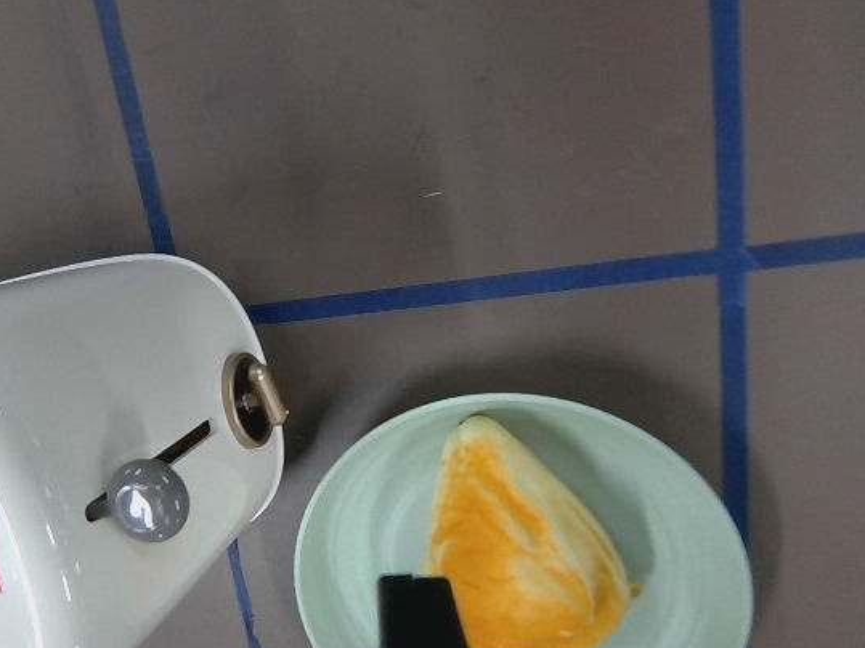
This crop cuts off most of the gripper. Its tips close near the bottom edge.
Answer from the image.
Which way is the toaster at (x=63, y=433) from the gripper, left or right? The toaster at (x=63, y=433)? left.
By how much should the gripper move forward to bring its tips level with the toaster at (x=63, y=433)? The toaster at (x=63, y=433) is 5.0 cm ahead.
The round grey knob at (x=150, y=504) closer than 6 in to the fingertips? Yep.
